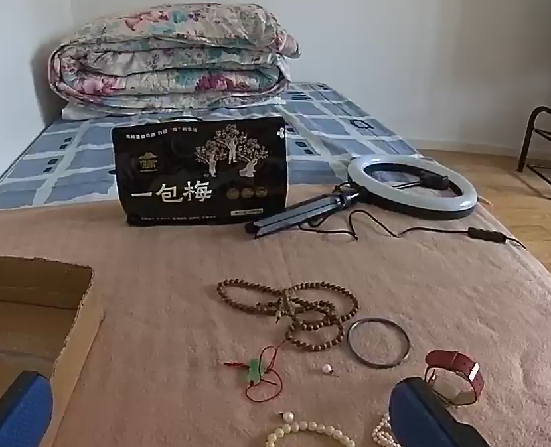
Query: Guess how far the point at 164,350 is from the lens.
Result: 377 millimetres.
Query: I'd like to know how much farther the point at 484,160 is than the point at 220,152 from where the camera is.
Result: 1420 millimetres.
Query: Determine whether the point at 188,219 is positioned farther from the camera than the point at 238,48. Yes or no?
Result: No.
Query: What's the camera depth reading for the point at 424,47?
Result: 1716 millimetres.
Query: The point at 188,219 to the point at 424,47, how far?
Result: 1638 millimetres.
Query: Judging from the image, how far is the point at 484,160 from the point at 125,164?
Result: 1969 millimetres.
Query: Is the point at 125,164 less than 300 millimetres away from where the picture was taken? Yes or no?
Result: No.
